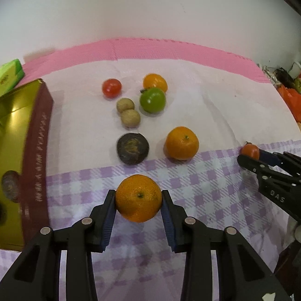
Q1. Which sits in front relative to the camera, point (70,169) or the small round orange mandarin seen at (138,198)?
A1. The small round orange mandarin seen at (138,198) is the nearer one.

Q2. For this image, is point (98,184) less than 0.069 m away from the camera?
A2. No

Q3. Estimate the camera's range to point (28,219). (Unit: metres)
A3. 0.082 m from the camera.

